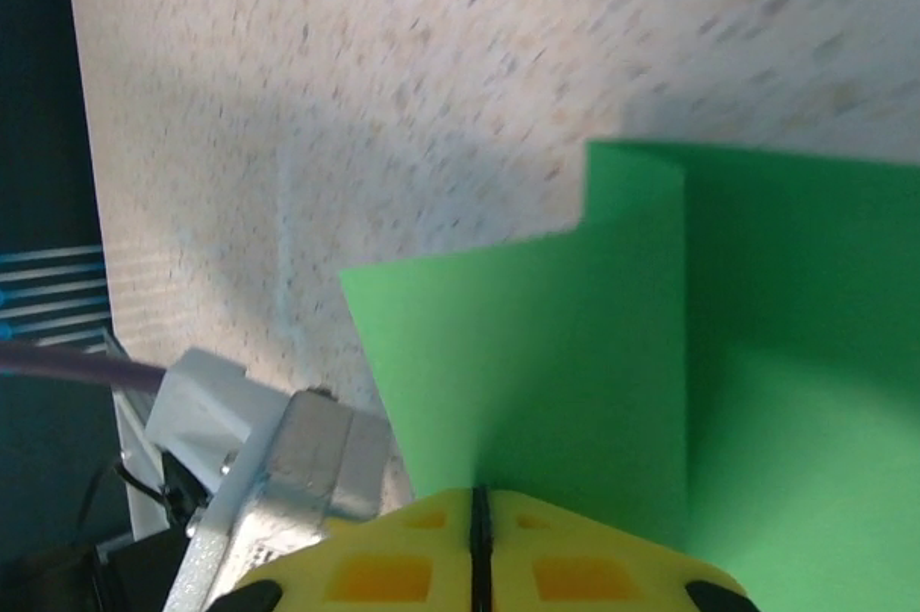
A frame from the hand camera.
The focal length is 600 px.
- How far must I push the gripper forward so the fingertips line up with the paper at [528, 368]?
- About 0.008 meters.
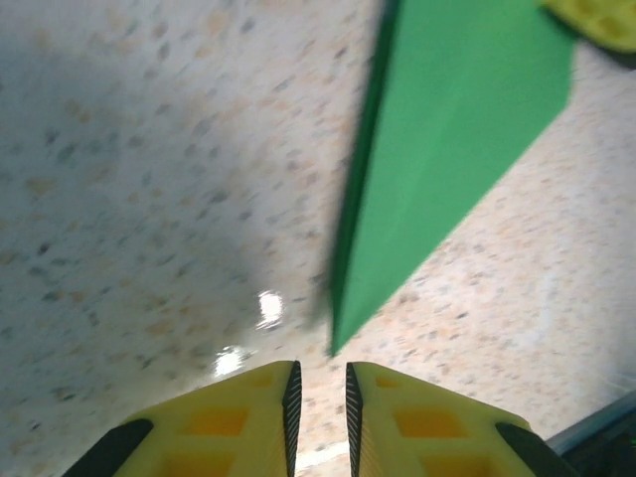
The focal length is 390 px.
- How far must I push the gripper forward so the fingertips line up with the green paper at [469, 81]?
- About 0.072 meters.
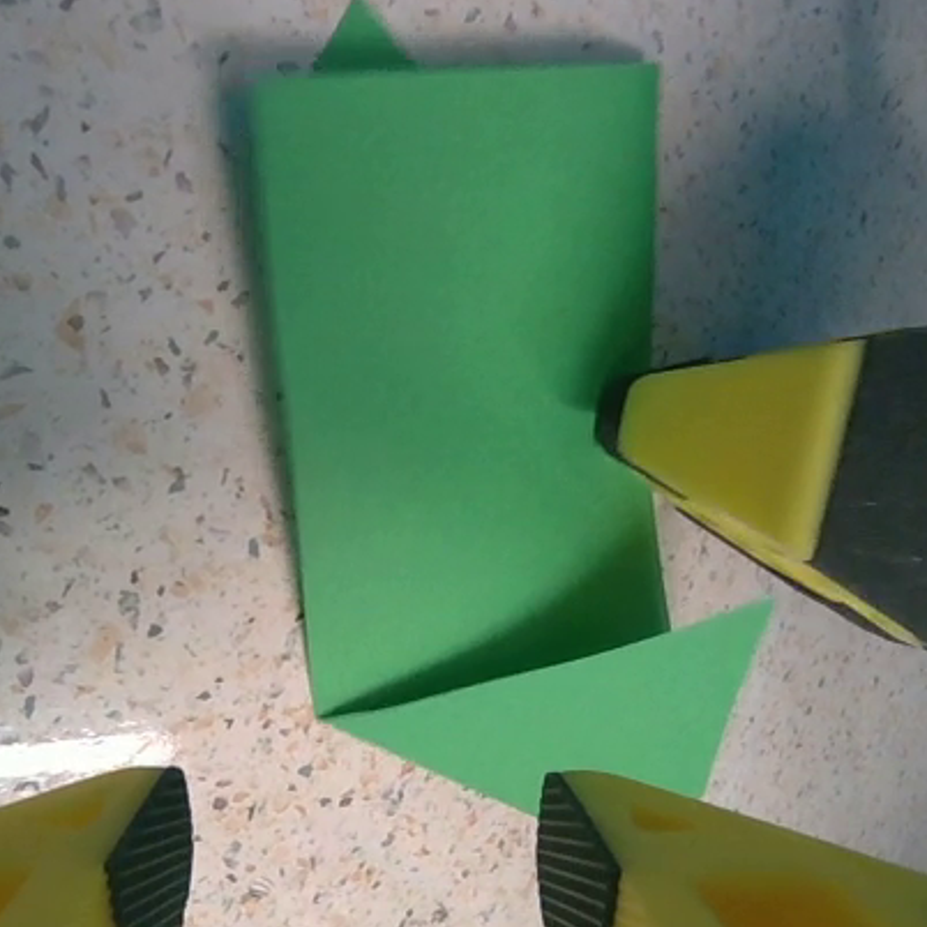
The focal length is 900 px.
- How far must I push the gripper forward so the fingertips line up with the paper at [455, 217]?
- About 0.081 meters.
